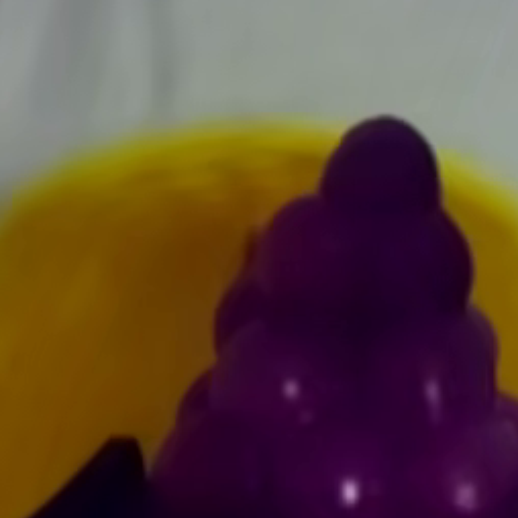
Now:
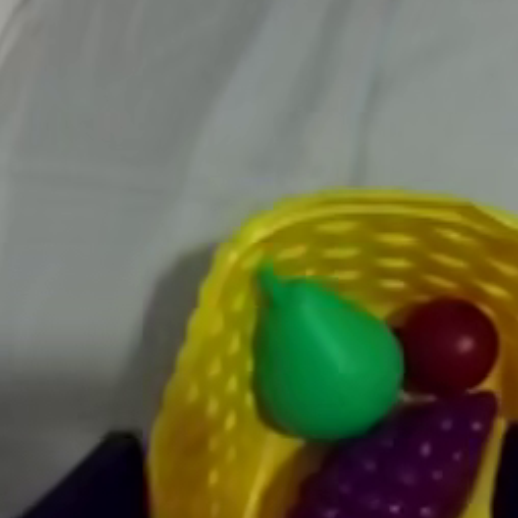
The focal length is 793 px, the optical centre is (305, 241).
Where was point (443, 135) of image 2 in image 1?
out of view
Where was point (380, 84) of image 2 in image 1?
out of view
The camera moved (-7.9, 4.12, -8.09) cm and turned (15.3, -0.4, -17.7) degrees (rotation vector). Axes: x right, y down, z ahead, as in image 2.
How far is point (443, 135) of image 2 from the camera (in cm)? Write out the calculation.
In image 1: out of view, so can't triangulate
Depth by eye ~ 44.9 cm
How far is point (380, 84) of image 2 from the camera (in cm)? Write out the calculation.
In image 1: out of view, so can't triangulate
Depth by eye ~ 46.1 cm
